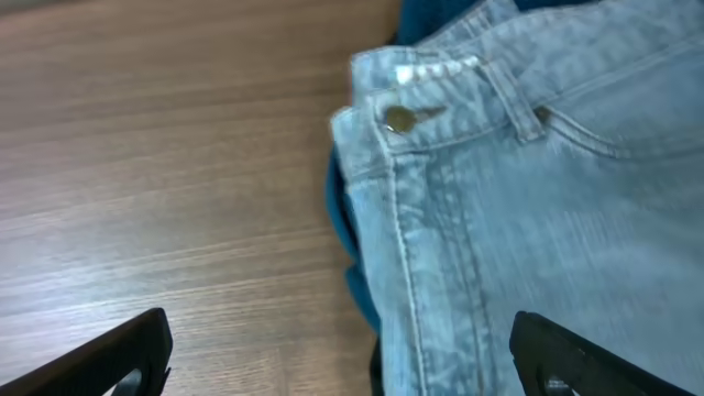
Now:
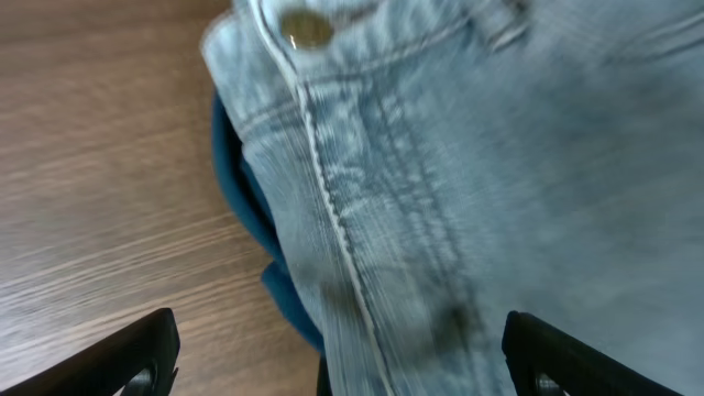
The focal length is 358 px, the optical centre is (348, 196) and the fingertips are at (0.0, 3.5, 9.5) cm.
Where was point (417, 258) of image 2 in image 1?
[449, 271]
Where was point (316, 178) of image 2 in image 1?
[392, 212]
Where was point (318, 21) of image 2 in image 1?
[407, 115]
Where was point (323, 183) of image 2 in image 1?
[397, 215]
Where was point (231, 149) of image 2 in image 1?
[338, 184]
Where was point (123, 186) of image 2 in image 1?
[264, 199]
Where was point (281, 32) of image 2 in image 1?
[383, 120]
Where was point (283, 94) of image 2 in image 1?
[379, 157]
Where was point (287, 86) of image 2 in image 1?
[382, 153]
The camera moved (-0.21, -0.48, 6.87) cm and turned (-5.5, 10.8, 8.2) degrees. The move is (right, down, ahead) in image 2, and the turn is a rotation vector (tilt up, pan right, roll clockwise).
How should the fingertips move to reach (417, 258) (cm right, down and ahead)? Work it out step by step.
Same point in image 1: (449, 271)
Lens distortion: small
Corrected for the turn = (449, 271) rotated by (5.5, -10.8, -8.2) degrees = (385, 224)
Parallax in y = 224 − 258 = -34 px
Pixels from centre = 224 − 196 = 28 px
Depth = (focal length × move down − pixels from centre × move ahead) / parallax = (358 × (-0.48) − 28 × 6.87) / (-34) = (-171.84 − 192.36) / (-34) = -364.2 / (-34) = 10.7 cm
Right of the camera = (x − centre x) × depth / focal length = (417 − 348) × 10.7 / 358 = 2.1 cm
Down from the camera = (y − centre y) × depth / focal length = (258 − 196) × 10.7 / 358 = 1.9 cm
From the fingertips = (right, down, depth) − fingertips = (2.1, 1.9, 10.7) − (0.0, 3.5, 9.5) = (2.1, -1.6, 1.2) cm
Between the fingers? no
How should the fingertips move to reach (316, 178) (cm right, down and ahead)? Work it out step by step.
Same point in image 1: (392, 212)
Lens distortion: small
Corrected for the turn = (392, 212) rotated by (5.5, -10.8, -8.2) degrees = (324, 176)
Parallax in x = 324 − 316 = 8 px, too small to triangulate
Depth ≈ 11.4 cm
Right of the camera = (x − centre x) × depth / focal length = (316 − 348) × 11.4 / 358 = -1.0 cm
Down from the camera = (y − centre y) × depth / focal length = (178 − 196) × 11.4 / 358 = -0.6 cm
From the fingertips = (right, down, depth) − fingertips = (-1.0, -0.6, 11.4) − (0.0, 3.5, 9.5) = (-1.0, -4.1, 1.9) cm
Between the fingers? no
